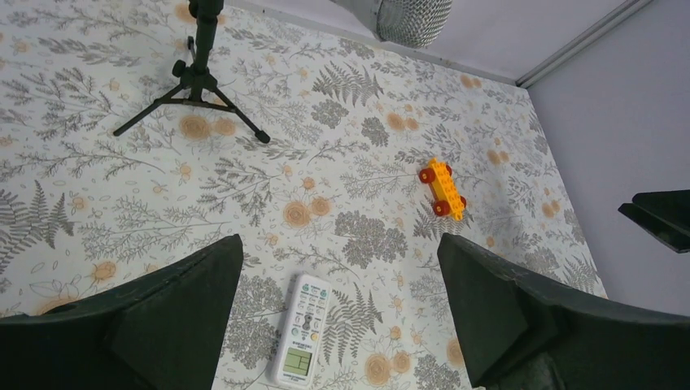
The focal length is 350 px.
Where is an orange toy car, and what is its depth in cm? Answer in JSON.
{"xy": [434, 175], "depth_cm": 62.5}
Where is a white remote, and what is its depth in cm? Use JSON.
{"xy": [305, 320], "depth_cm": 42.5}
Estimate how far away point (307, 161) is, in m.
0.538
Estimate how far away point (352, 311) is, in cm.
48.3
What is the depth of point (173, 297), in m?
0.090
